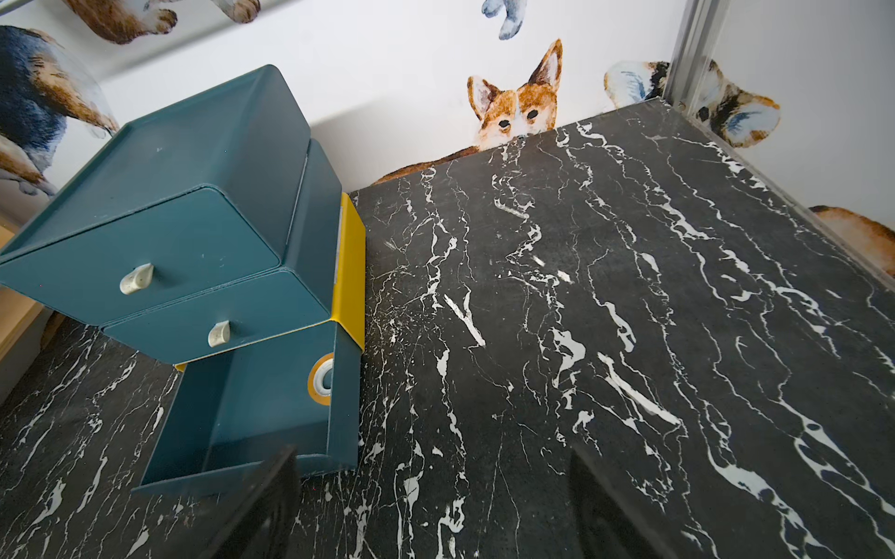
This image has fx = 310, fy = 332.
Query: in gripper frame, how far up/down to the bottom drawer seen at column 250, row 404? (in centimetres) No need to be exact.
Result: 19 cm down
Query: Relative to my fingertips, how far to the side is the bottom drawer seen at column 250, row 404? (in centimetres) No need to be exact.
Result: 22 cm left
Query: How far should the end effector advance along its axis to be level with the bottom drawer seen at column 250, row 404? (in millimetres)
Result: 204 mm
